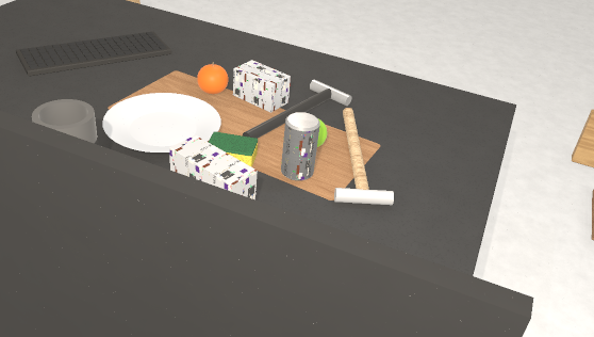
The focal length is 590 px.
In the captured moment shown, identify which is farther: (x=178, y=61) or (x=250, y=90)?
(x=178, y=61)

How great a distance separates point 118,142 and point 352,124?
1.641 feet

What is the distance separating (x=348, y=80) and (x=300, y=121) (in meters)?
0.473

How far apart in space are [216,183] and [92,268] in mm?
469

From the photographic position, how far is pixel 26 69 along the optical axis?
1408 mm

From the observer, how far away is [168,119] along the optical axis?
129.9 centimetres

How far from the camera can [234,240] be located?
455mm

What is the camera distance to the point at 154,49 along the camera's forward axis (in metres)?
1.553

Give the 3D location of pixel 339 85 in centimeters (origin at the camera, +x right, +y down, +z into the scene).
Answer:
(10.8, -21.2, 152.0)

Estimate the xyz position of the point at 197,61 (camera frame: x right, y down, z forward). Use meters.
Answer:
(-0.262, -0.281, 1.557)

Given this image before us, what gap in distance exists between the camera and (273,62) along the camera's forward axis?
1595 millimetres

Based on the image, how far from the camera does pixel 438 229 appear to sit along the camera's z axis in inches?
42.74

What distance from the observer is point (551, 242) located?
2084mm

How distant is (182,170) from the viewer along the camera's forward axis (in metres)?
1.062

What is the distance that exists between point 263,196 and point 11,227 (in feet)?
1.918

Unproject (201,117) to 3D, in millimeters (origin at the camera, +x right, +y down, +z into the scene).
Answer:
(-210, -112, 1308)

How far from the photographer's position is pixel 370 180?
46.92 inches

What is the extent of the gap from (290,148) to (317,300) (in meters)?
0.691

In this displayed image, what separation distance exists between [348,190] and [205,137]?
1.078ft
